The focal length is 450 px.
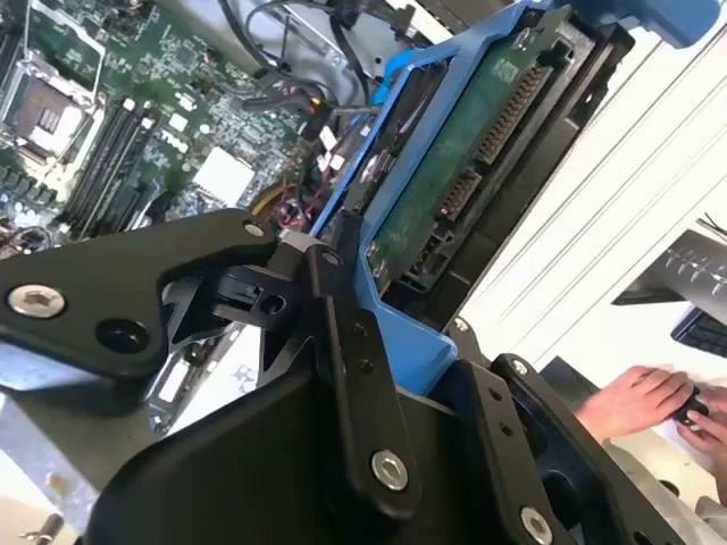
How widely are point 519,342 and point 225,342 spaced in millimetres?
361

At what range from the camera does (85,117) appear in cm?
41.0

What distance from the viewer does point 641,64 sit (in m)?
0.436

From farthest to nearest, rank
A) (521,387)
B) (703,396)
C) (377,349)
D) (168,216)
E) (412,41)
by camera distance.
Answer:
1. (703,396)
2. (168,216)
3. (412,41)
4. (521,387)
5. (377,349)

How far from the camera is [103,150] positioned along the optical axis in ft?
1.386

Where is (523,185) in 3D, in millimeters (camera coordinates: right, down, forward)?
(37, -21, 105)

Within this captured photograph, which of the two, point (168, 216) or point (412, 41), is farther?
point (168, 216)

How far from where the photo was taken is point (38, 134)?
1.359 feet

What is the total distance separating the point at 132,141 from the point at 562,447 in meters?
0.448

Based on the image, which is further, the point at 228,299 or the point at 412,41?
the point at 412,41

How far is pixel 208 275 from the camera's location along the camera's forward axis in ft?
0.305

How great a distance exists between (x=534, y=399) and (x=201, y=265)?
0.080 m

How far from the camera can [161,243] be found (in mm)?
85

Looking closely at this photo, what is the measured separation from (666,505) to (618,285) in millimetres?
586

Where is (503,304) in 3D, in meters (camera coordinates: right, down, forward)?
(0.169, 0.034, 0.540)

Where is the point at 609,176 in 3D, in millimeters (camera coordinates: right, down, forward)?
(264, -108, 479)

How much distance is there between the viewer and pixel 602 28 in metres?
0.096

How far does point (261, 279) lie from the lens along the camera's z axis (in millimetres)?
100

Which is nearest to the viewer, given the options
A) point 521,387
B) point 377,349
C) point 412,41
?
point 377,349

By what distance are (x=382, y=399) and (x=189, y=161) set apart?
16.51 inches

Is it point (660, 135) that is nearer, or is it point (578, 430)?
point (578, 430)

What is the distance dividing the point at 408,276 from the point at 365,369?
3.9 cm

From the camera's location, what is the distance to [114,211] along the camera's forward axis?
447mm
